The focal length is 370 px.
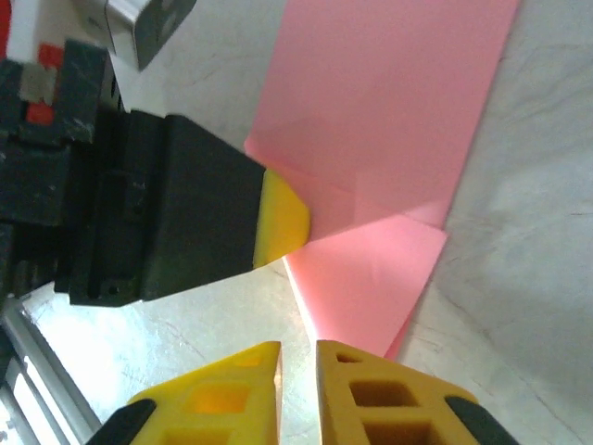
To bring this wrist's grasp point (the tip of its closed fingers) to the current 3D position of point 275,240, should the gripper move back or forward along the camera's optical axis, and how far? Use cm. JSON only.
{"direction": "forward", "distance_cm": 3.5}

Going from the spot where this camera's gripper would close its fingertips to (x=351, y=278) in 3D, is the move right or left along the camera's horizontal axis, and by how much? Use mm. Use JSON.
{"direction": "right", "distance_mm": 22}

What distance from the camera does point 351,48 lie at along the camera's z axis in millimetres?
151

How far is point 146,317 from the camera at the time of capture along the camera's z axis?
211mm

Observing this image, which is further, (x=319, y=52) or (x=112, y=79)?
(x=319, y=52)

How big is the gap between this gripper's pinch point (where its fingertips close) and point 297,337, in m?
0.067

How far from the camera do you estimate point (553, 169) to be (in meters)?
0.113

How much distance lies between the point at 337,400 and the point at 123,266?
0.261 feet

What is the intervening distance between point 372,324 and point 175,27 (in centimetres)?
15.4

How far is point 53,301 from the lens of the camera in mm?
267

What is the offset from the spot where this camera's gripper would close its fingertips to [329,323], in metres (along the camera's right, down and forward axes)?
(0.014, 0.006, 0.058)

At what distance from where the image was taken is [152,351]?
20.7 cm

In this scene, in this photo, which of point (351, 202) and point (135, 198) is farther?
point (351, 202)

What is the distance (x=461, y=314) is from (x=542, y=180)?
51 millimetres

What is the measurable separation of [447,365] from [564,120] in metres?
0.088

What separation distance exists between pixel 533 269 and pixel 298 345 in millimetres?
94

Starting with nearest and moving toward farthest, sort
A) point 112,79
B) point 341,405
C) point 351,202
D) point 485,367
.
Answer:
point 341,405 → point 112,79 → point 485,367 → point 351,202

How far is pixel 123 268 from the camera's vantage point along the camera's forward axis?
4.40 inches

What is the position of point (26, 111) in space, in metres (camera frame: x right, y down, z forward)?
(-0.061, -0.026, 0.082)

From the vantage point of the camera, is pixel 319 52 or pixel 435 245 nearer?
pixel 435 245

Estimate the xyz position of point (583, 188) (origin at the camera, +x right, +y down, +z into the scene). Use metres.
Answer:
(0.088, -0.011, 0.109)

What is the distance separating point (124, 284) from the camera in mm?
111

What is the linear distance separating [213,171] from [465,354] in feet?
0.343

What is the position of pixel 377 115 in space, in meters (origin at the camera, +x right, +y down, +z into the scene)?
(0.034, -0.043, 0.144)

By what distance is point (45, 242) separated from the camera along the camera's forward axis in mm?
101

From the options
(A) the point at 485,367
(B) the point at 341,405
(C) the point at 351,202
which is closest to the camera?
(B) the point at 341,405

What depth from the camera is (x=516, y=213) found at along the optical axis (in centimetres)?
11.8
